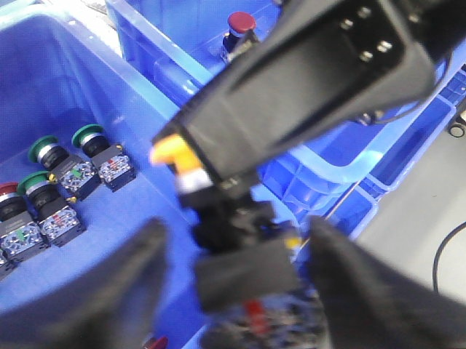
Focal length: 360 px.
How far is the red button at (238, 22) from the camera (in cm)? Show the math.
True span ≈ 3.8 cm
Edge pixels: (228, 22), (255, 22)
Span in pixels = 255 - 228 = 27 px
Distance = focal length · true span / span in pixels = 360 · 3.8 / 27 = 50.7 cm
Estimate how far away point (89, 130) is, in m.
0.420
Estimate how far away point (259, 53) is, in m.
0.098
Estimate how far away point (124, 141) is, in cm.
40.8
